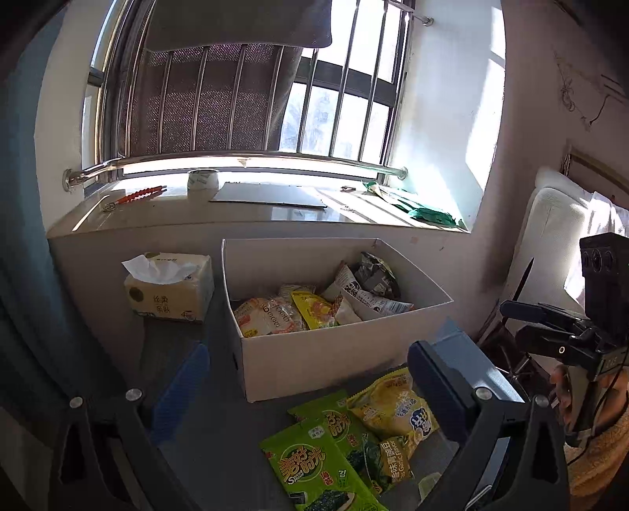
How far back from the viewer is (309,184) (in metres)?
0.795

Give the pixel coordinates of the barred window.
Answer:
(252, 94)

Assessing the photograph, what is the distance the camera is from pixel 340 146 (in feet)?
2.757

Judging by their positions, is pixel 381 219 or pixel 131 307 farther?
pixel 381 219

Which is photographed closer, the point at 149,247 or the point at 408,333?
the point at 408,333

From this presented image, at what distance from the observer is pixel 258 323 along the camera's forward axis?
311 mm

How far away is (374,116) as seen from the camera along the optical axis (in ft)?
2.825

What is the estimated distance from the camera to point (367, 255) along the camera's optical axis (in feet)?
1.335

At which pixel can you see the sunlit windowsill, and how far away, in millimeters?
(275, 214), 485 millimeters

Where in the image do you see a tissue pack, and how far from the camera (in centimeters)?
[171, 291], 31.1 centimeters

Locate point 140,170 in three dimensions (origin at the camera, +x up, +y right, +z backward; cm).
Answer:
(40.6, -66.9, -72.1)

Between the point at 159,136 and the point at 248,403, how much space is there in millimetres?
842

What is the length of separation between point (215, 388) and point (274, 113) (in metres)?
0.828

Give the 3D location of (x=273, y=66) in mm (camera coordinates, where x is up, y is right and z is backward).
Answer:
(703, -123, -594)

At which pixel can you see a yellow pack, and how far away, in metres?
(315, 311), 0.359 metres

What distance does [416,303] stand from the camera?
36.5 centimetres

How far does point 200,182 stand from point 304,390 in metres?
0.590

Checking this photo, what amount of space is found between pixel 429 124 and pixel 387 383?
38.24 inches

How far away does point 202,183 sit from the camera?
23.41 inches

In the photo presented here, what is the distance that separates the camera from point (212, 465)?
17.8cm

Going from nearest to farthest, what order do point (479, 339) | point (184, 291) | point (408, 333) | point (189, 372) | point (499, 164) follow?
point (189, 372) < point (408, 333) < point (184, 291) < point (499, 164) < point (479, 339)
